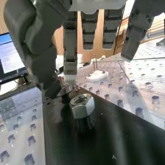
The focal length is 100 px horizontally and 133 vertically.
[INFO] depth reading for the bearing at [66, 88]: 13.6 cm.
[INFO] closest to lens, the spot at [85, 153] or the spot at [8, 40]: The spot at [85, 153].
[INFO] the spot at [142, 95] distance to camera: 11.1 cm.
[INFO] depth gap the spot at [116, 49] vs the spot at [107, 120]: 329.8 cm.
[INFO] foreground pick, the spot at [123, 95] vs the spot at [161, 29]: The spot at [123, 95].
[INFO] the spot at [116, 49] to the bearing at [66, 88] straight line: 352.7 cm.
